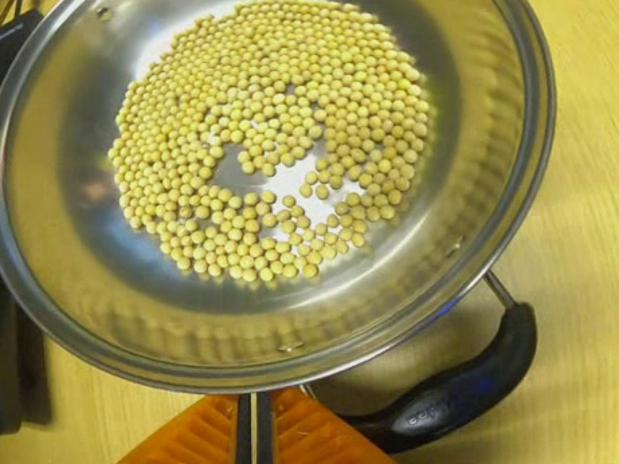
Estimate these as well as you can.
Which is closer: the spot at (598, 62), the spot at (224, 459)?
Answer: That's the spot at (224, 459).
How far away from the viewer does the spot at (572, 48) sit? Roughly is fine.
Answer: Estimated at 196mm.
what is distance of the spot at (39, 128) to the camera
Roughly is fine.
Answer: Approximately 193mm.
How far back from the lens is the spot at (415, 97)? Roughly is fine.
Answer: 186mm or so.
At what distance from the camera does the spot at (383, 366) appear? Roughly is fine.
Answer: Close to 181mm.
